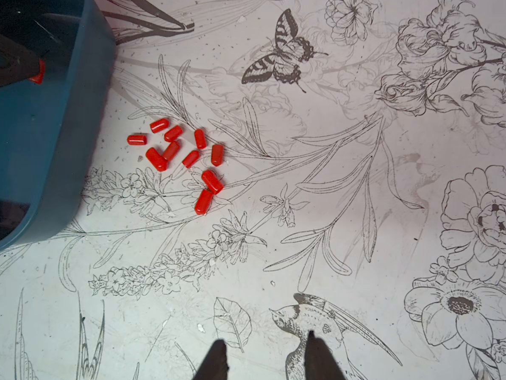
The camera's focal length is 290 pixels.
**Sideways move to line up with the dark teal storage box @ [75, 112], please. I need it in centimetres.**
16.5 cm left.

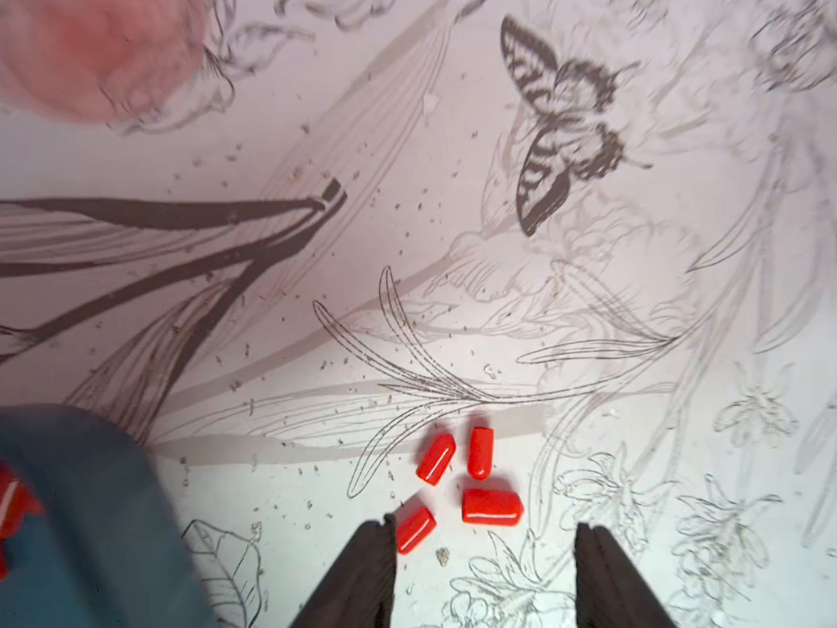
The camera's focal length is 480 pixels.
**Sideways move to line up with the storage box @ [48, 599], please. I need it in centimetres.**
14.6 cm left.

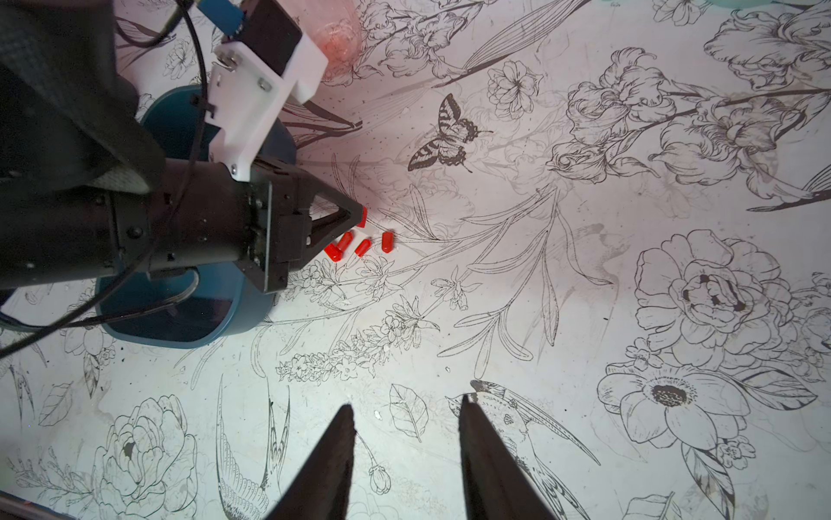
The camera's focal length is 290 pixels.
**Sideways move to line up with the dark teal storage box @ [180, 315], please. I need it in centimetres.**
25.8 cm left.

